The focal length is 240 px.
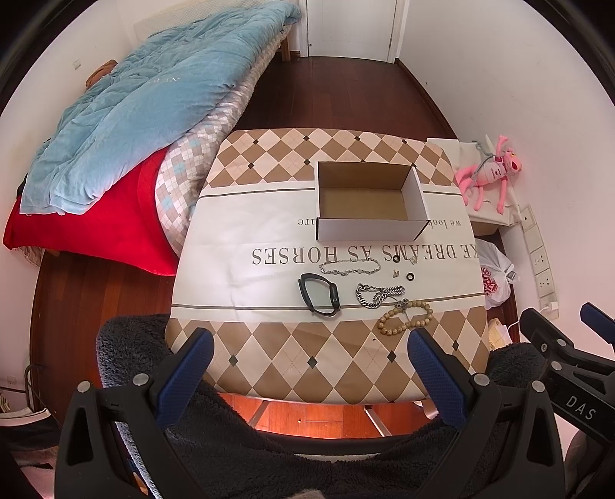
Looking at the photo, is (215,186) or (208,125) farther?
(208,125)

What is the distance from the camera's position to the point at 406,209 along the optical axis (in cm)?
41.8

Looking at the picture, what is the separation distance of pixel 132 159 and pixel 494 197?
1.231 m

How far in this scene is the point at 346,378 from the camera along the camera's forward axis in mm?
318

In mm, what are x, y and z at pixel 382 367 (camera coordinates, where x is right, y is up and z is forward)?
(112, -163, 321)

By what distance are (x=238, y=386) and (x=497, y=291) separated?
33.40 inches

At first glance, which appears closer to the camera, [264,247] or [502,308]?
[264,247]

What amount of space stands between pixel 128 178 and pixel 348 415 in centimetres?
92.9

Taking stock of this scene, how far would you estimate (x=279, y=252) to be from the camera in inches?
15.63

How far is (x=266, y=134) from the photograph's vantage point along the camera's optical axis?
51.6 centimetres

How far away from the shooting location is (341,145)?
0.496 m

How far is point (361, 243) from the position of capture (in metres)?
0.401

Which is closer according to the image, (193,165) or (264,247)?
(264,247)

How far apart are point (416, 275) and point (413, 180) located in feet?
0.556

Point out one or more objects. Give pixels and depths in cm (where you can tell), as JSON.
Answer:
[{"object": "thick silver chain", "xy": [378, 294]}, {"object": "blue quilt", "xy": [135, 107], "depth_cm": 35.2}, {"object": "wooden bead bracelet", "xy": [406, 316]}, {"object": "cloth-covered table", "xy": [269, 230], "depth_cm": 41.3}, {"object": "black wristband", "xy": [319, 293], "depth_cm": 36.9}, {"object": "thin silver chain", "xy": [350, 266]}]

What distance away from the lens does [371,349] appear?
1.092 ft

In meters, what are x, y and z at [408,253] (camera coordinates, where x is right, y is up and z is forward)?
(0.175, 0.014, 0.392)

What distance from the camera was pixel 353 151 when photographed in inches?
19.18
